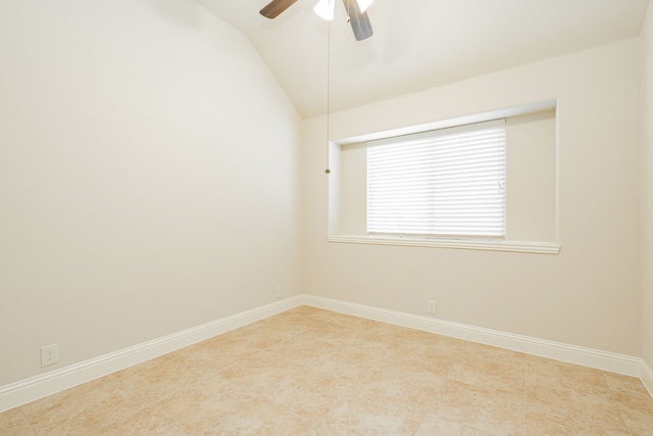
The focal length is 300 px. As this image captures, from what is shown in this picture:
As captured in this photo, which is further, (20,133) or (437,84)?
(437,84)

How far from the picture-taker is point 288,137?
3699 mm

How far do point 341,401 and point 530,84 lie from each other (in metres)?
2.80

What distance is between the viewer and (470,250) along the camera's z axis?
274 cm

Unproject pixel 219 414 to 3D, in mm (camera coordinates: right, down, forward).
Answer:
(-603, 1107, 1673)

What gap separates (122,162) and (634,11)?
3.69 metres

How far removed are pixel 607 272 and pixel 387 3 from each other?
2689 millimetres

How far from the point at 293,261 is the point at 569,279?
275 centimetres

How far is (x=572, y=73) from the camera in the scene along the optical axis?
227cm

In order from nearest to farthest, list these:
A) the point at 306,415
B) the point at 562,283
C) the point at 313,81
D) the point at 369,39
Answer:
the point at 306,415 < the point at 562,283 < the point at 369,39 < the point at 313,81

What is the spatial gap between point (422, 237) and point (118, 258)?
2841 mm

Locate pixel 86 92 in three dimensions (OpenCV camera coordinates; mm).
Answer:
(-1632, -852, 2010)

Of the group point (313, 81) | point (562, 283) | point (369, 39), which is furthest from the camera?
point (313, 81)

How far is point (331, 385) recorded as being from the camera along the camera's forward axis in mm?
1978

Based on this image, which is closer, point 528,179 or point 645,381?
point 645,381

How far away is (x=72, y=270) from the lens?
1965 millimetres

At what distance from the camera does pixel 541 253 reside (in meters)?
2.40

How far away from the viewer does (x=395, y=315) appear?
10.4ft

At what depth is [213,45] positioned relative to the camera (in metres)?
2.83

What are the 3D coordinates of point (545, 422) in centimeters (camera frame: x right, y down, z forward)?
(119, 111, 161)

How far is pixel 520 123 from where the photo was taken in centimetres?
273

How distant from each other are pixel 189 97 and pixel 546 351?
12.1 ft

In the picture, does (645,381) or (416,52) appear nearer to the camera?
(645,381)
